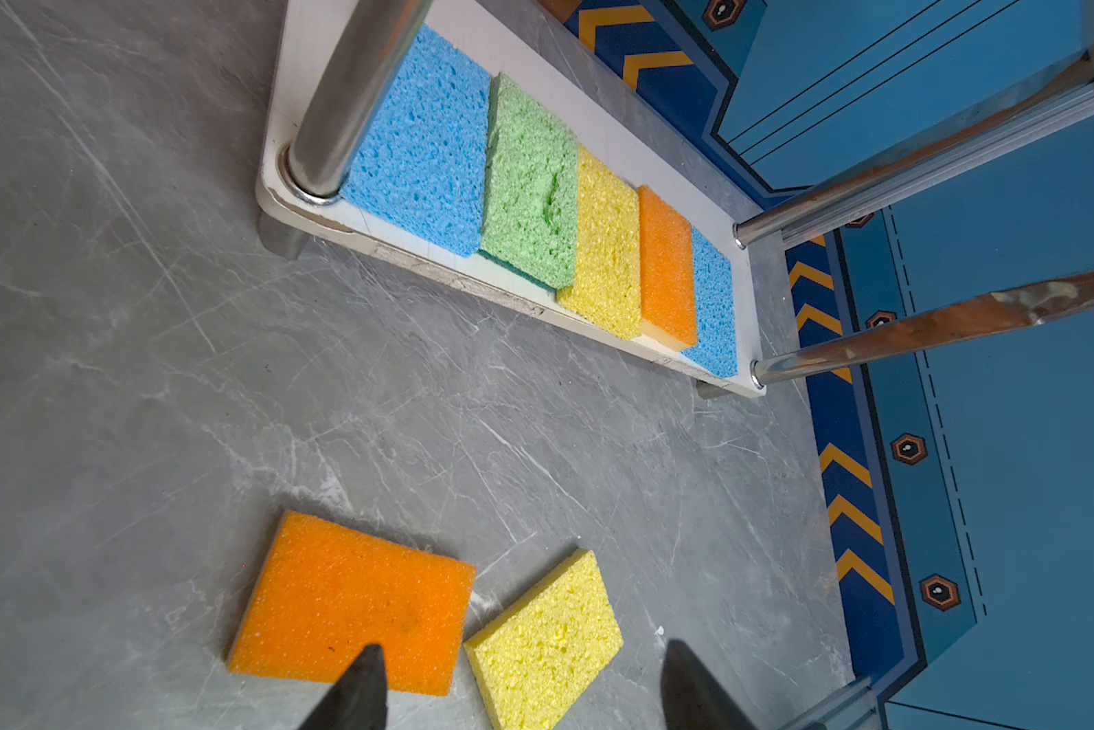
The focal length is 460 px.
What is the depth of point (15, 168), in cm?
20.3
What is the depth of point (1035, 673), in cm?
60.0
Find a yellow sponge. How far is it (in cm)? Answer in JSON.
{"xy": [540, 651], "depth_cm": 31.5}
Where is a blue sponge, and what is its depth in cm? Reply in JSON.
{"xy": [417, 167], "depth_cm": 24.4}
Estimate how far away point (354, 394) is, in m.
0.28
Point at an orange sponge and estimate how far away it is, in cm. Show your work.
Location: (348, 591)
Edges: (255, 590), (460, 638)
Size in the image = sqrt((460 - 255)^2 + (638 - 590)^2) = 211 px
Real size ≈ 11.4 cm
Distance = focal length * real size / size in the image = 460 * 11.4 / 211 = 24.9 cm
